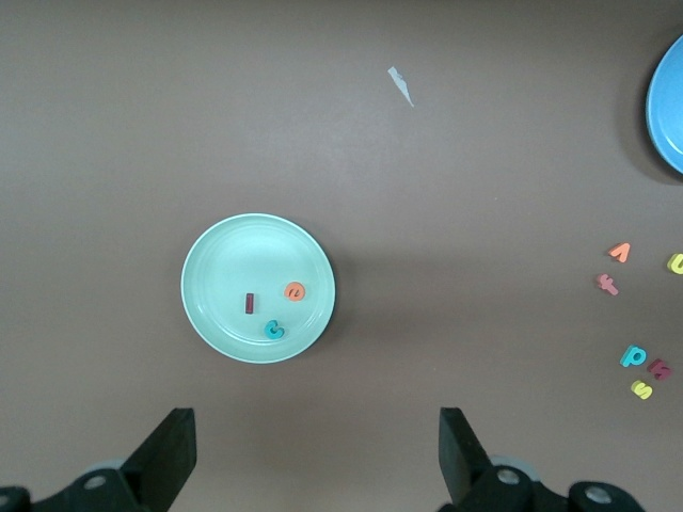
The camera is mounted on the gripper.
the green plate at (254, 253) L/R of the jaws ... left
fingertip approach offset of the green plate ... 38 centimeters
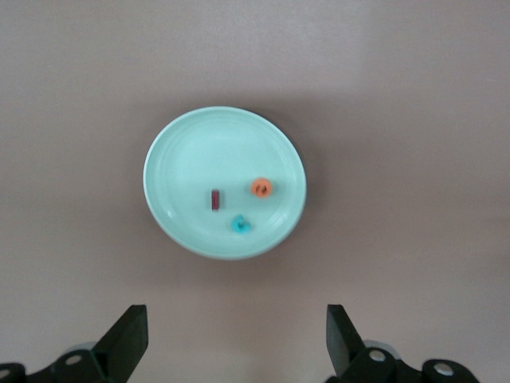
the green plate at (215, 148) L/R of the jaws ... left
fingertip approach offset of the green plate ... 22 centimeters
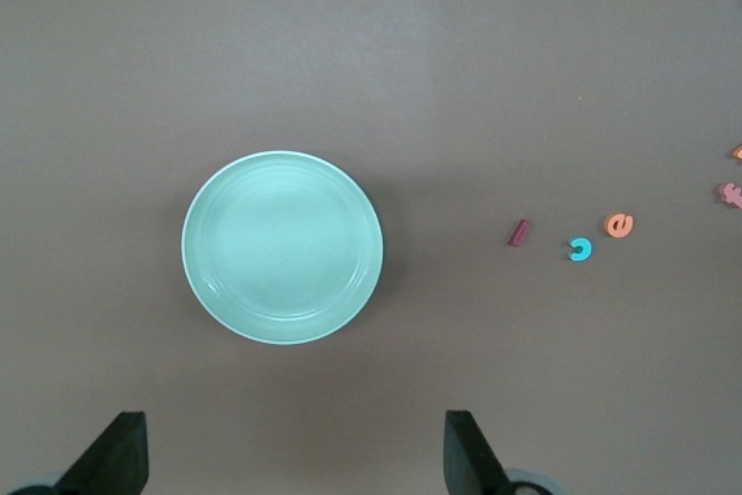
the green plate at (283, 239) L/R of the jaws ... left
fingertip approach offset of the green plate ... 35 centimeters
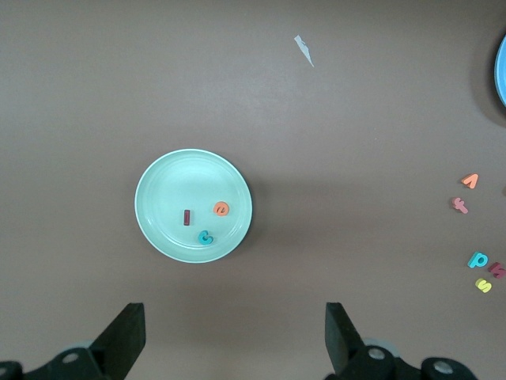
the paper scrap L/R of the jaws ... right
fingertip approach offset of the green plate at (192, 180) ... 37 centimeters
